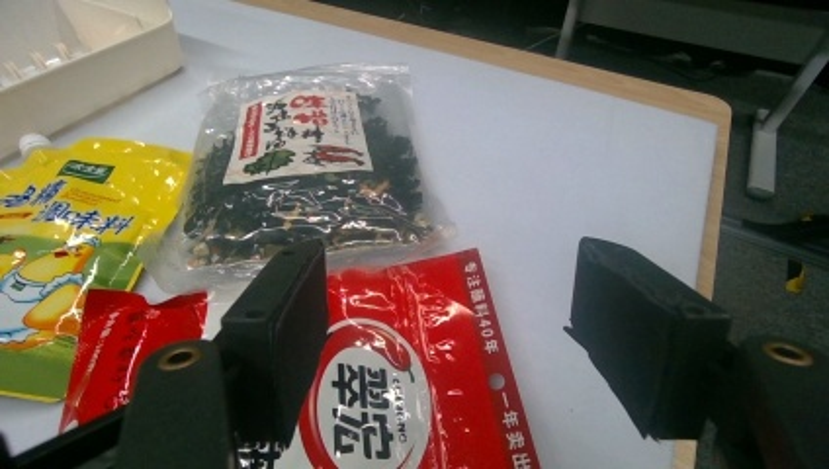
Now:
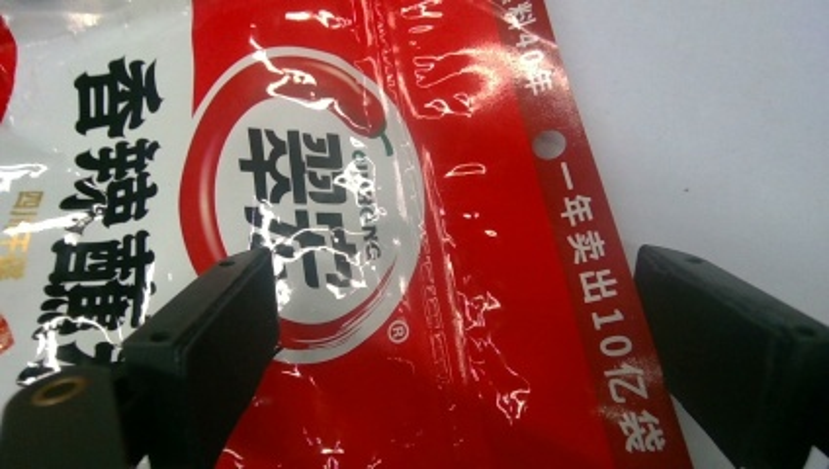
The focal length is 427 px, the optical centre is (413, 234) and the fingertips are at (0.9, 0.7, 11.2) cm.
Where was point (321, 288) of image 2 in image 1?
[373, 459]
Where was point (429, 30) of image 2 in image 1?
[434, 314]
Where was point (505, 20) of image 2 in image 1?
[473, 311]
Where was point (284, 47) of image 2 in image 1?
[361, 318]
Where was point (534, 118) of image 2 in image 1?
[488, 366]
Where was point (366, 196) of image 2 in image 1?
[399, 405]
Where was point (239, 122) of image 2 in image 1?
[333, 358]
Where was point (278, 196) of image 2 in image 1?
[352, 403]
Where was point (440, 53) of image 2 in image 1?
[437, 330]
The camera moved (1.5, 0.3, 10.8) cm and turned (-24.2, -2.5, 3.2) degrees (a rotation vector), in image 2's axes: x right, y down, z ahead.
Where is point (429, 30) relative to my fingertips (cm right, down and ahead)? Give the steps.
Same point in image 1: (434, 314)
Lens distortion: small
Without the rotation = (434, 314) rotated by (24.2, 2.5, -3.2) degrees = (453, 129)
Disparity in y = 129 − 30 = 99 px
Pixels from centre = 129 − 234 = -105 px
Depth = (focal length × move down − pixels from centre × move ahead) ÷ disparity = (427 × 0.3 − (-105) × 10.8) ÷ 99 = (128.1 − (-1134)) ÷ 99 = 1262.1 ÷ 99 = 12.7 cm
Right of the camera = (x − centre x) × depth ÷ focal length = (429 − 413) × 12.7 ÷ 427 = 0.5 cm
Down from the camera = (y − centre y) × depth ÷ focal length = (30 − 234) × 12.7 ÷ 427 = -6.1 cm
From the fingertips = (right, down, depth) − fingertips = (0.5, -6.1, 12.7) − (0.9, 0.7, 11.2) = (-0.4, -6.8, 1.5) cm
Is that point where the fingertips would close? no
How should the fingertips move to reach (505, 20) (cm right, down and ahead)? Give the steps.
Same point in image 1: (473, 311)
Lens distortion: small
Without the rotation = (473, 311) rotated by (24.2, 2.5, -3.2) degrees = (493, 124)
Disparity in y = 124 − 20 = 104 px
Pixels from centre = 124 − 234 = -110 px
Depth = (focal length × move down − pixels from centre × move ahead) ÷ disparity = (427 × 0.3 − (-110) × 10.8) ÷ 104 = (128.1 − (-1188)) ÷ 104 = 1316.1 ÷ 104 = 12.7 cm
Right of the camera = (x − centre x) × depth ÷ focal length = (505 − 413) × 12.7 ÷ 427 = 2.7 cm
Down from the camera = (y − centre y) × depth ÷ focal length = (20 − 234) × 12.7 ÷ 427 = -6.4 cm
From the fingertips = (right, down, depth) − fingertips = (2.7, -6.4, 12.7) − (0.9, 0.7, 11.2) = (1.8, -7.1, 1.5) cm
Is that point where the fingertips would close? no
